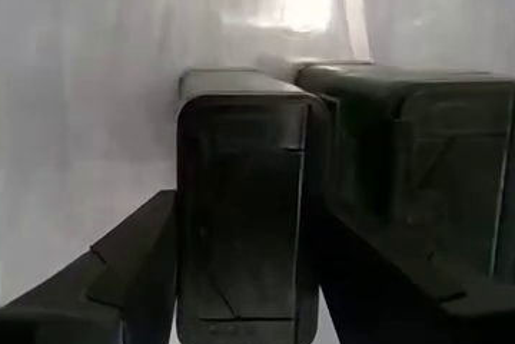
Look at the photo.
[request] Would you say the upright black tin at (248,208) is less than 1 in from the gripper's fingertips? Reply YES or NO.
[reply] YES
